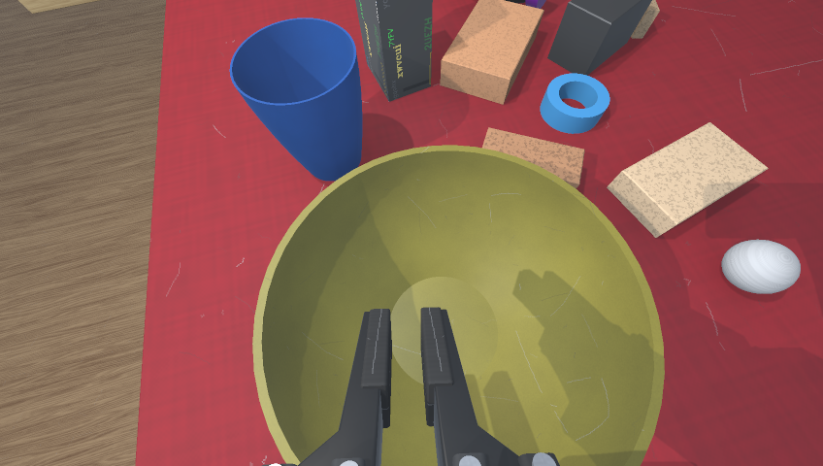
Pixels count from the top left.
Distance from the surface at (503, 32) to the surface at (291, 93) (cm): 20.0
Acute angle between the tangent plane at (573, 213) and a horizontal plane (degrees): 83
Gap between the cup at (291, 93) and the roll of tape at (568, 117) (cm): 15.9
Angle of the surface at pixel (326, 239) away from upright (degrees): 21
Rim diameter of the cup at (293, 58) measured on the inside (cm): 7.3
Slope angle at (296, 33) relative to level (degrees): 87
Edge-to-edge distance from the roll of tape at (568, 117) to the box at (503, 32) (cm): 3.1
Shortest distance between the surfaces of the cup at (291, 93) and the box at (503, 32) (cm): 9.5
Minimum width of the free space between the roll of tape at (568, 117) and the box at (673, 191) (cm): 5.2
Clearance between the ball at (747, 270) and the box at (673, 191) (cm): 3.0
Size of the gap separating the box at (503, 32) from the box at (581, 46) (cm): 1.9
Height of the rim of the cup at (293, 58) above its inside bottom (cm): 9.2
